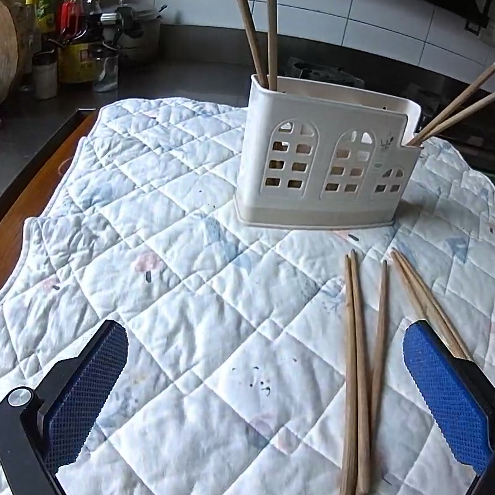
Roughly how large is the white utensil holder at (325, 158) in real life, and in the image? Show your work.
True size ≈ 15.6 cm
Edge pixels: (320, 228), (340, 85)
Size in the image = √((340 - 320)² + (228 - 85)²) = 144 px
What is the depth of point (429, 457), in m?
0.183
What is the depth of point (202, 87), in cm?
79.8
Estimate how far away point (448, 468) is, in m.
0.175
